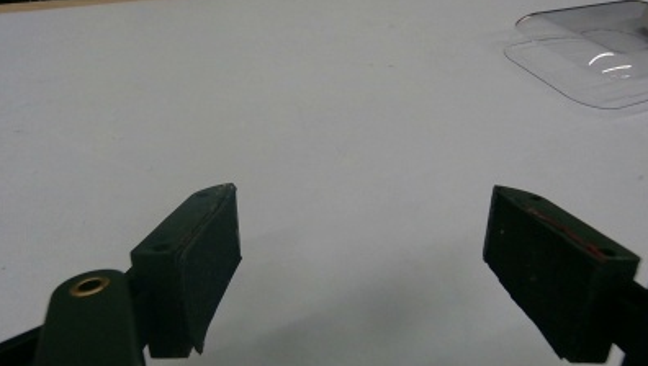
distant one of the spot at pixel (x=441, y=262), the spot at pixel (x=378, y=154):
The spot at pixel (x=378, y=154)
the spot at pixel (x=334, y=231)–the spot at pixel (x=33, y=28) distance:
36.2 centimeters
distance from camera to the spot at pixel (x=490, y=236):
10.2 centimeters
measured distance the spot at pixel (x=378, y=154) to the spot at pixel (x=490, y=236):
15.5 centimeters
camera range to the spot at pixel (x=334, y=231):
20.5 centimeters
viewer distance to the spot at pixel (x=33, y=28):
34.3 centimeters
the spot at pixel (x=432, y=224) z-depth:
21.1 centimeters
